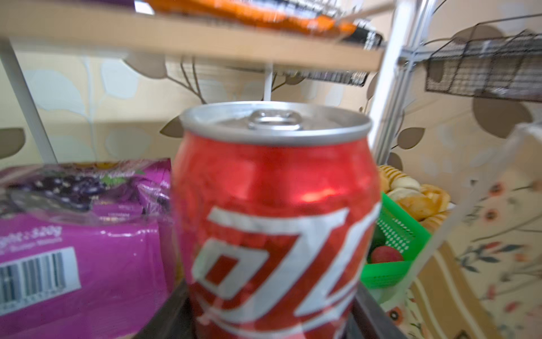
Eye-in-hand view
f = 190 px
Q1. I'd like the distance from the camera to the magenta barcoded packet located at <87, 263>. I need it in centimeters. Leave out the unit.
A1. 11.1

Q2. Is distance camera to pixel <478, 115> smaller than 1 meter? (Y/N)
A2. Y

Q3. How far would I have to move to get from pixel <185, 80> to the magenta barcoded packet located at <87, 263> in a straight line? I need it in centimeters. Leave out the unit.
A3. 37.8

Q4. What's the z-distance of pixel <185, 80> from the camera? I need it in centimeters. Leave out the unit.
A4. 40.2

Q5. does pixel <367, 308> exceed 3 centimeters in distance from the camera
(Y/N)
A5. Y

